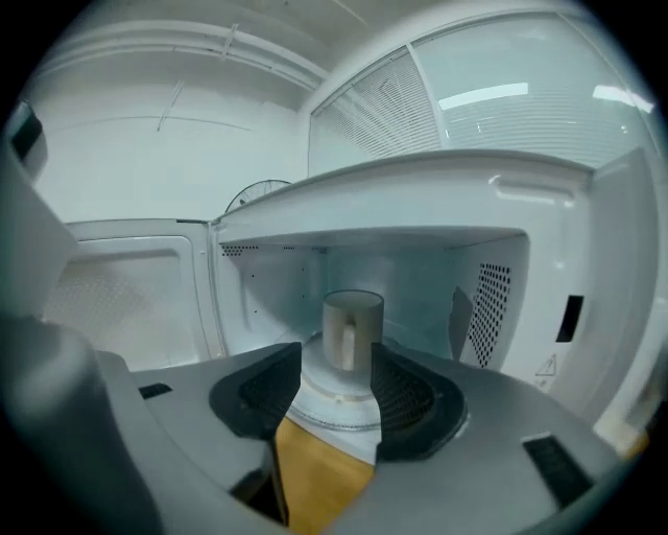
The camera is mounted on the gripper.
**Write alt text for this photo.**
Wide-angle view of a gripper facing a mug in an open microwave.

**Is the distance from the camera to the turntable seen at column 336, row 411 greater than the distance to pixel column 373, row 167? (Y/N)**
Y.

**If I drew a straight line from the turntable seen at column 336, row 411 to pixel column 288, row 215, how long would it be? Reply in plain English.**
Best guess: 7 in.

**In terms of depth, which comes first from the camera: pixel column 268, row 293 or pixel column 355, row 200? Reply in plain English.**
Should be pixel column 355, row 200.

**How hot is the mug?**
Can't tell from a photo.

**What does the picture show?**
A gripper with black-tipped fingers is in front of an open white microwave that has a light-coloured mug inside.

